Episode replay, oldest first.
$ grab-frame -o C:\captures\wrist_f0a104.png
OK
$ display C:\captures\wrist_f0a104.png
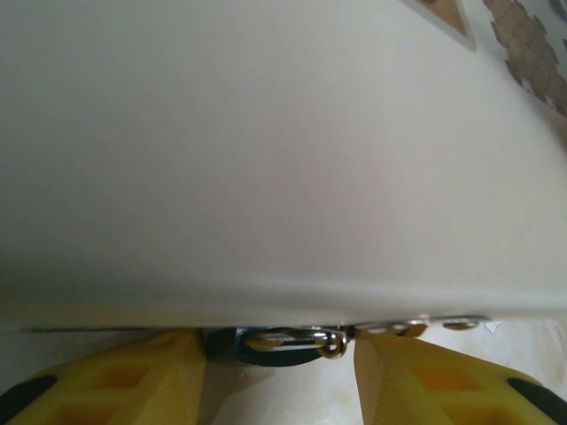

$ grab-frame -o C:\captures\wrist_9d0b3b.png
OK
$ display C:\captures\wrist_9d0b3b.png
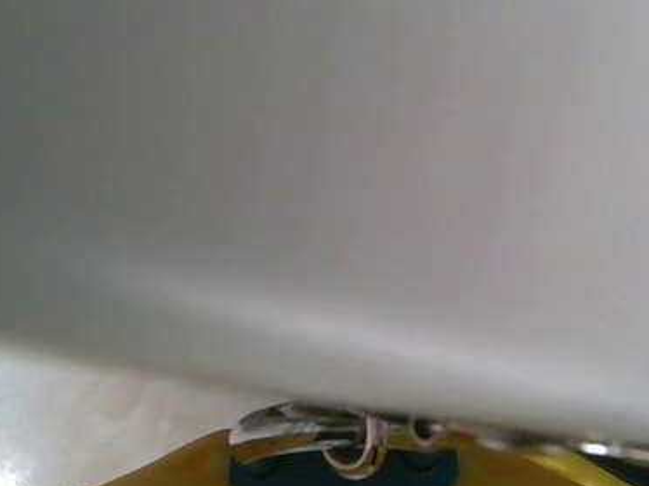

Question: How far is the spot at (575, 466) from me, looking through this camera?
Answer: 0.123 m

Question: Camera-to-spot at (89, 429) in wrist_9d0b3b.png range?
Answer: 0.152 m

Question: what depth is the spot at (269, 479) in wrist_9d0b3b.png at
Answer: 0.075 m

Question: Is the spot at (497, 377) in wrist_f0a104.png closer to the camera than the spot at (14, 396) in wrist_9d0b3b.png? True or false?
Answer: true

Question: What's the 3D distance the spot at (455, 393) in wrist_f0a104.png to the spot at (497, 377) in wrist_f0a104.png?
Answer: 0.011 m

